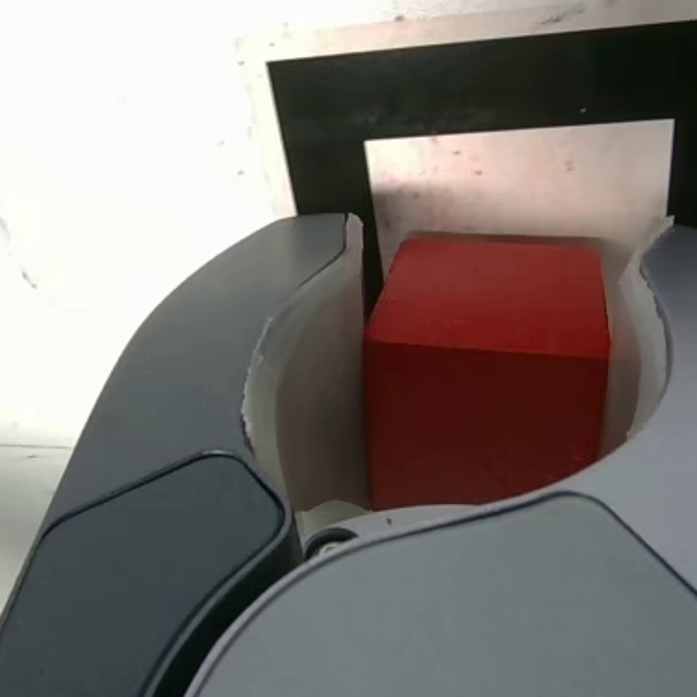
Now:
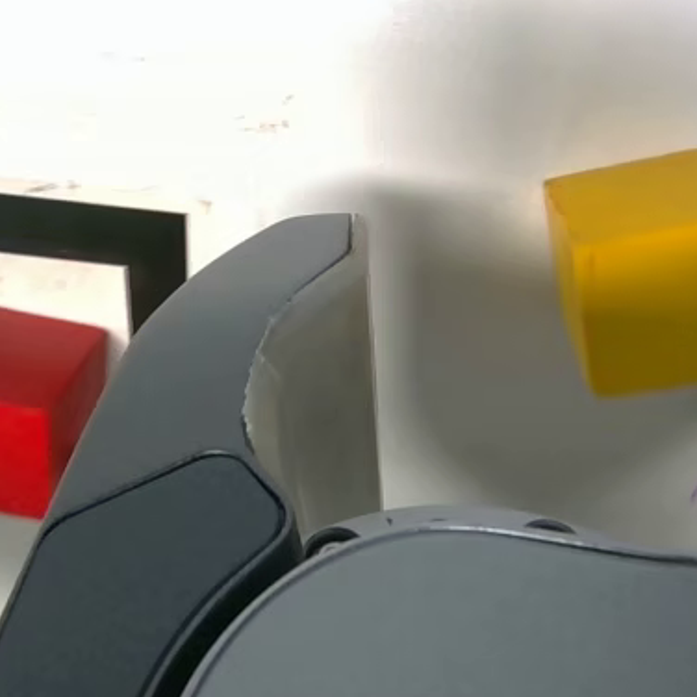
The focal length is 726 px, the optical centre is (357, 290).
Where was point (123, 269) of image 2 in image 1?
[669, 124]
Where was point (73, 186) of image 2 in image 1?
[610, 2]
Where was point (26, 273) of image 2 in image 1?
[520, 157]
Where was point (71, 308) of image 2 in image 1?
[580, 199]
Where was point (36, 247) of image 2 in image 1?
[538, 114]
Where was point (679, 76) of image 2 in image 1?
out of view
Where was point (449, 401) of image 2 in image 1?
out of view
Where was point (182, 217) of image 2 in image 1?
out of view
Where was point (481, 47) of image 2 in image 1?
out of view
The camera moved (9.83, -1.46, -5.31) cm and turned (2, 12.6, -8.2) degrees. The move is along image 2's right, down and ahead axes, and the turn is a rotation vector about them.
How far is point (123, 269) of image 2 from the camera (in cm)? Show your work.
Match in image 1: (669, 124)
Lens distortion: small
With the camera's turn undone = (669, 124) rotated by (-2, -12.6, 8.2) degrees = (509, 193)
Shift in x = 509 − 123 = 386 px
Pixels from centre = 509 − 357 = 152 px
Depth = (focal length × move right − pixels from centre × move ahead) ÷ shift = (726 × 9.83 − 152 × (-5.31)) ÷ 386 = (7136.58 − (-807.12)) ÷ 386 = 7943.7 ÷ 386 = 20.6 cm
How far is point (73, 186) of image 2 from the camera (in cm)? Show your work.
Match in image 1: (610, 2)
Lens distortion: small
With the camera's turn undone = (610, 2) rotated by (-2, -12.6, 8.2) degrees = (473, 71)
Shift in x = 473 − 73 = 400 px
Pixels from centre = 473 − 357 = 116 px
Depth = (focal length × move right − pixels from centre × move ahead) ÷ shift = (726 × 9.83 − 116 × (-5.31)) ÷ 400 = (7136.58 − (-615.96)) ÷ 400 = 7752.54 ÷ 400 = 19.4 cm
